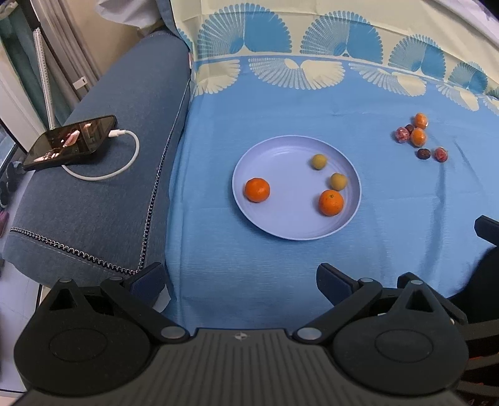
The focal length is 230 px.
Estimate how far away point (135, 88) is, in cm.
34.4
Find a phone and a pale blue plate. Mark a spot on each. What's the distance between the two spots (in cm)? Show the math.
Phone: at (70, 142), depth ≈ 23.6 cm
Pale blue plate: at (280, 225), depth ≈ 33.0 cm
Difference in the image plane ≈ 30.3 cm
Depth difference = 33.0 - 23.6 = 9.4 cm
Distance = sqrt(difference in the image plane^2 + depth difference^2) = sqrt(30.3^2 + 9.4^2) = 31.7 cm
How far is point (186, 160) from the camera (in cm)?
41.3
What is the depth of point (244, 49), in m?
0.54
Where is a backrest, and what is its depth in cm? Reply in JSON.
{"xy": [311, 31], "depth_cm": 49.6}
